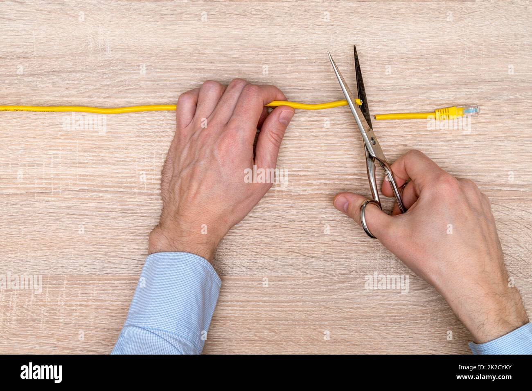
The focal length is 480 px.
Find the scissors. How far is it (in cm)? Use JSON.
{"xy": [368, 141], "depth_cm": 48.2}
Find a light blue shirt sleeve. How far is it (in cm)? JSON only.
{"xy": [170, 306], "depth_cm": 46.3}
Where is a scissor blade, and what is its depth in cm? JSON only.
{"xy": [350, 100], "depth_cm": 48.7}
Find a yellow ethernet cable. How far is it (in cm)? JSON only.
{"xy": [434, 114], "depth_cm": 50.9}
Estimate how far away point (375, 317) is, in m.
0.505
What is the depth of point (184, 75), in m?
0.522
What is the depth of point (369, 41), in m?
0.521
